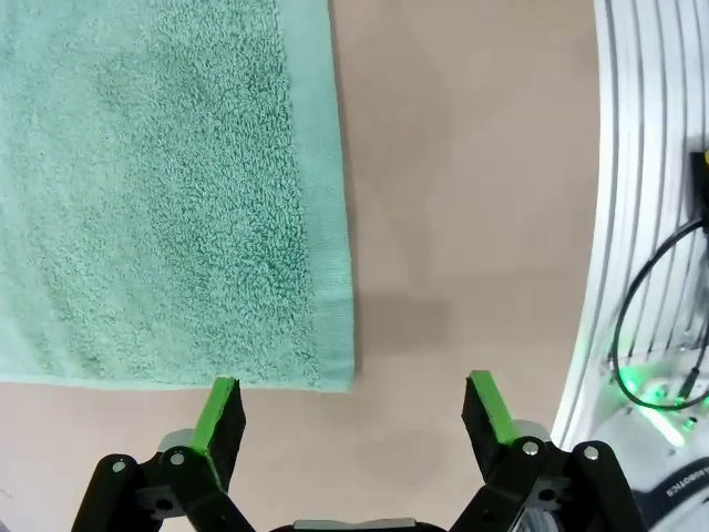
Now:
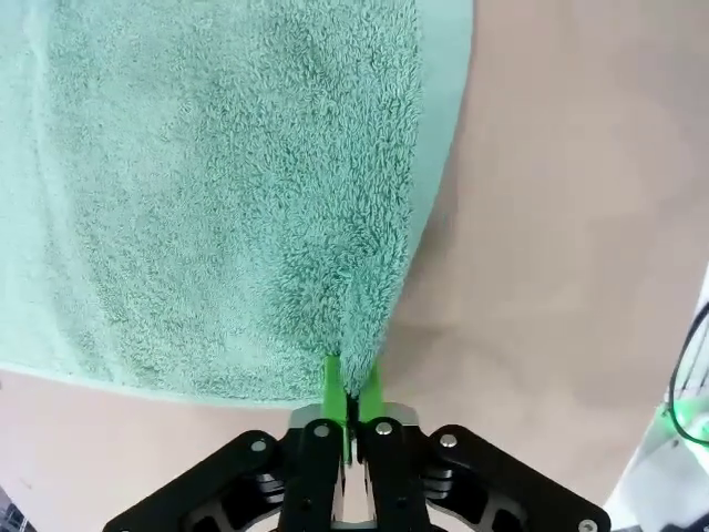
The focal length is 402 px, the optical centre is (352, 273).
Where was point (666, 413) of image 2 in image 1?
[613, 381]
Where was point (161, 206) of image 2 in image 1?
[91, 218]
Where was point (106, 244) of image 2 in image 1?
[53, 252]
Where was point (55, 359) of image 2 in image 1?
[18, 362]
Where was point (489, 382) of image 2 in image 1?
[379, 346]
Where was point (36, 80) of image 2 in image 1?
out of view
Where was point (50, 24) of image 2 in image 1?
[0, 70]
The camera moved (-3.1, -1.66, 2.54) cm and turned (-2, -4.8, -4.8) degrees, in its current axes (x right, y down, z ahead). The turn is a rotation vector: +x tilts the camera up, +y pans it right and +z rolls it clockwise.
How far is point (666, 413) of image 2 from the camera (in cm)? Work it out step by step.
Same point in image 1: (613, 381)
Lens distortion: too large to triangulate
Depth ≈ 30.5 cm
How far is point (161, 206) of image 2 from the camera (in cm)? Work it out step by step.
Same point in image 1: (91, 218)
Lens distortion: too large to triangulate
Depth ≈ 13.9 cm
